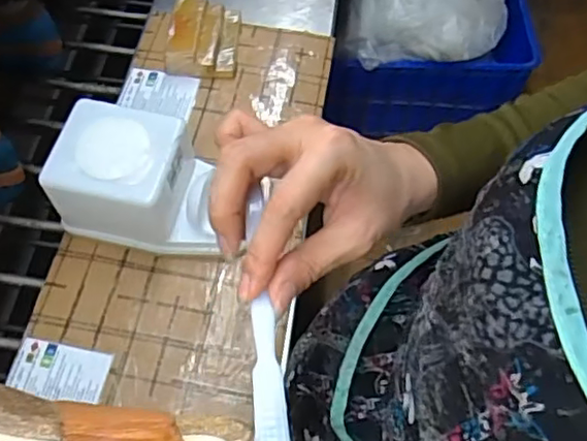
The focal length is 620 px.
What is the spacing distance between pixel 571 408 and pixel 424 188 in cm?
16.6

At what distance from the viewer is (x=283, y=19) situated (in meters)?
0.770

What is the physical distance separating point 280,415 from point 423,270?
21.3cm

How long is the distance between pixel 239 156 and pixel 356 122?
1.281 metres

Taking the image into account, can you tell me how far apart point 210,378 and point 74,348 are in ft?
0.418

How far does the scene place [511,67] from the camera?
138.6 centimetres

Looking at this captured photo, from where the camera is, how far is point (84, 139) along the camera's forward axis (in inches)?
21.64

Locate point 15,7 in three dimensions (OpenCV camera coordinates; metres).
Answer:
(-0.345, -0.263, 0.727)

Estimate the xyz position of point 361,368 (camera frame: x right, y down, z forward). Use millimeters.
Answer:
(42, 90, 408)

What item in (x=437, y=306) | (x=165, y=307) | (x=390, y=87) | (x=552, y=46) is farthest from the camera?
(x=552, y=46)

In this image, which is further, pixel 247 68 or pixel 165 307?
pixel 247 68

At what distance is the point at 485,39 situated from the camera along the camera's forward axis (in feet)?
4.423

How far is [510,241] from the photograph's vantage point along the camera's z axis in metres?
0.209

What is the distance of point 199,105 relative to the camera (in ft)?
2.303

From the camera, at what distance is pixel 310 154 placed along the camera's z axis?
286mm

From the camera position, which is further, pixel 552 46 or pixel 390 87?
pixel 552 46

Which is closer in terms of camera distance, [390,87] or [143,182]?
[143,182]

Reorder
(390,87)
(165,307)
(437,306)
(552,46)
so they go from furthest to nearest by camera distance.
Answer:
(552,46) → (390,87) → (165,307) → (437,306)

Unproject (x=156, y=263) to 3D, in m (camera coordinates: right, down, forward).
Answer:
(-0.135, 0.040, 0.614)

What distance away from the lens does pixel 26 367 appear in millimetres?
571

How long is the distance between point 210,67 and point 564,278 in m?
0.581

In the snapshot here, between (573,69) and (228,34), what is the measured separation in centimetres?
152.4

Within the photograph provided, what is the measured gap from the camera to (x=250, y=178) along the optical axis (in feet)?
0.922
